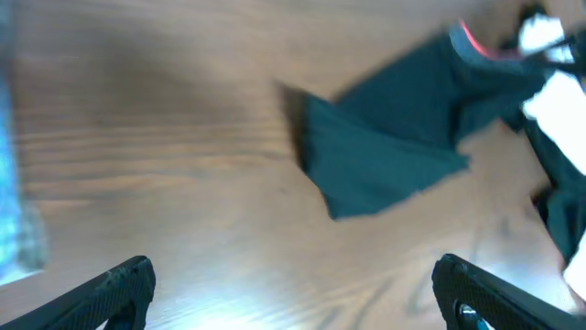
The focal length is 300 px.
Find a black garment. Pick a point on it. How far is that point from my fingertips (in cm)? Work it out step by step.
Where the fingertips would meet: pixel (292, 270), depth ≈ 9.5 cm
Black garment: pixel (383, 137), depth ≈ 41.1 cm
Ahead = object depth - fingertip depth = 41.1 - 9.5 = 31.6 cm
Right of the fingertips ≈ 12.2 cm
Down from the fingertips ≈ -7.3 cm
Total distance = √(ahead² + right² + down²) = √(31.6² + 12.2² + (-7.3)²) = 34.7 cm
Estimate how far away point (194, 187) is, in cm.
29.8
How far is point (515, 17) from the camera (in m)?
0.640
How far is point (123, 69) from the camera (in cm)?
29.4
